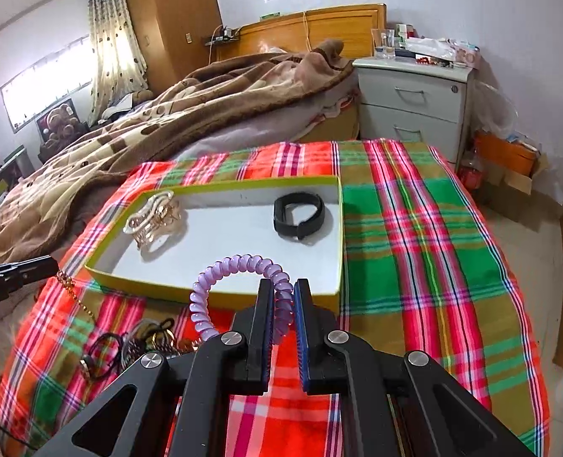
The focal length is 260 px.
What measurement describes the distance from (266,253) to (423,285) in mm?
150

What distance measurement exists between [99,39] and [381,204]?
2803 millimetres

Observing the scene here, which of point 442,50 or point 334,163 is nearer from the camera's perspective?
point 334,163

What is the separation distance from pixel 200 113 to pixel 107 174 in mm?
299

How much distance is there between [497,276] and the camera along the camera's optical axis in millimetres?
174

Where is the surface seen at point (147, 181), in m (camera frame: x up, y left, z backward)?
(0.085, 0.243, -0.421)

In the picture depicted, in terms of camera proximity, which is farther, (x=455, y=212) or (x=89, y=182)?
(x=89, y=182)

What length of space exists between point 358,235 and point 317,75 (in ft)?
2.463

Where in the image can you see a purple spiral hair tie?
(241,277)

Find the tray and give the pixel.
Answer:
(216,291)

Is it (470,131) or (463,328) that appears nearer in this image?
(463,328)

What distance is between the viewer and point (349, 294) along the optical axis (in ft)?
0.668

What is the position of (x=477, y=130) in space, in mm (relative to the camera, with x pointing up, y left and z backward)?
(383, -778, -753)

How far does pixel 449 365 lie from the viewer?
138mm

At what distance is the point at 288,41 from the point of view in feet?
4.146

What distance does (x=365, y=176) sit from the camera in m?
0.322

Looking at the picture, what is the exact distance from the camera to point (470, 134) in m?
0.775

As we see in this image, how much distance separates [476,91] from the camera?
2.225ft

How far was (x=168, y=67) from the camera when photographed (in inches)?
64.65
